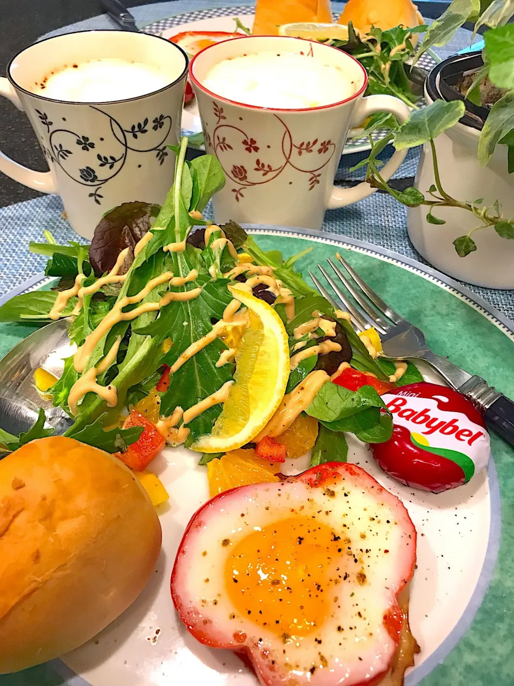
required jaw opening for the lemon wedge at pixel column 251, row 380:
21 millimetres
true width of the white mug with red floral pattern at pixel column 284, row 141:
97 millimetres
the white mug with red floral pattern at pixel column 284, row 141 depth estimate:
343 millimetres
